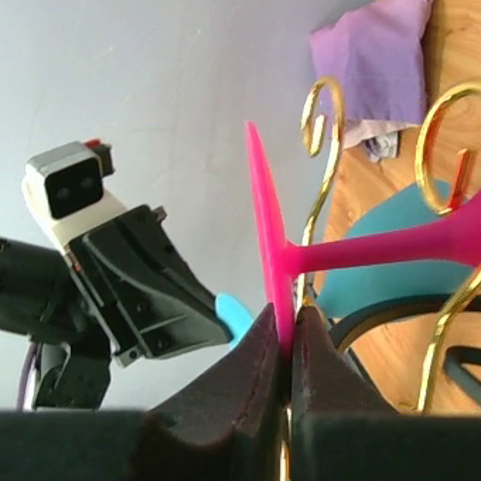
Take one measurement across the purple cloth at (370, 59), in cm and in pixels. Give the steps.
True size ≈ 14.2 cm
Opposite edges: (366, 119), (374, 2)
Apparent size = √((374 − 366)² + (119 − 2)²) = 117 px
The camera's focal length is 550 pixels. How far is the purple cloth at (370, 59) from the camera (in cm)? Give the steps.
Distance = focal length × true size / apparent size = 550 × 14.2 / 117 = 66.8 cm
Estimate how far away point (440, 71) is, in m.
0.587
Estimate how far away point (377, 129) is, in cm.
64.7
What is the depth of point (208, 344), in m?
0.354
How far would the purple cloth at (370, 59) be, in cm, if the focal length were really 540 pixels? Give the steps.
Distance = focal length × true size / apparent size = 540 × 14.2 / 117 = 65.5 cm
